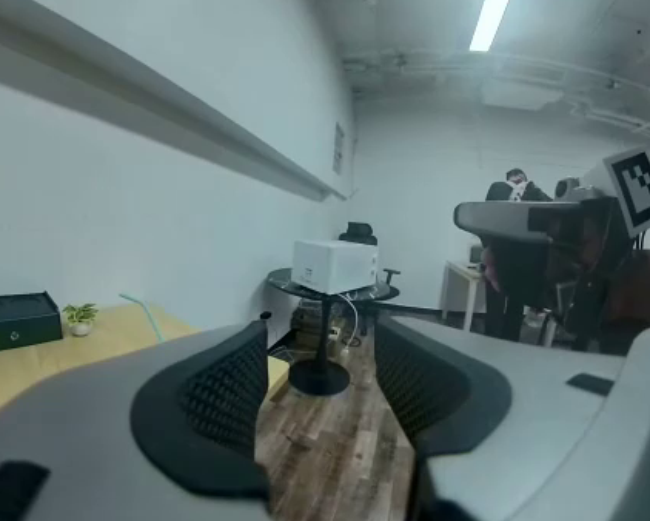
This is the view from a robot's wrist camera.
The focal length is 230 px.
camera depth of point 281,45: 96.1 cm.
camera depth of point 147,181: 66.0 cm.
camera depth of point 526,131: 234.1 cm.
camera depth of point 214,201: 101.4 cm.
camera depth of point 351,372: 174.4 cm.
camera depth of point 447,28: 145.4 cm.
